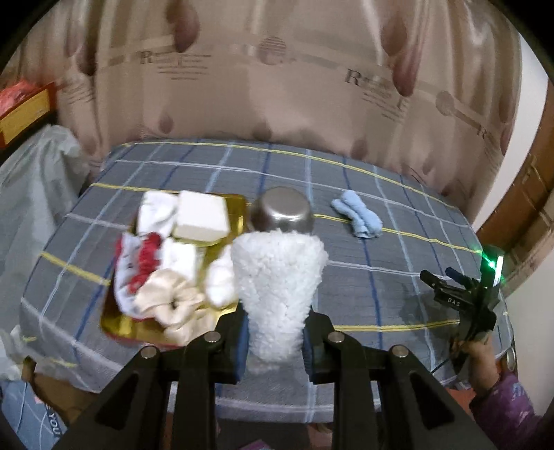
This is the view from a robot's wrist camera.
Q1. Where in the image can you see the gold tray?
A1. (117, 322)

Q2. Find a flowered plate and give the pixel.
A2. not in the image

Q3. Tell me how far into the scene the surface at (372, 246) sits, measured from the camera. No need to be exact. Write numbers in words.
A3. fifteen inches

Q4. Can the camera see the fluffy white cloth right now? Reply YES or NO.
A4. YES

Q5. Give the pixel coordinates of a plaid bedspread.
A5. (363, 249)

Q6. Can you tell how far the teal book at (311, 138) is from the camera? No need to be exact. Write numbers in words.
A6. not found

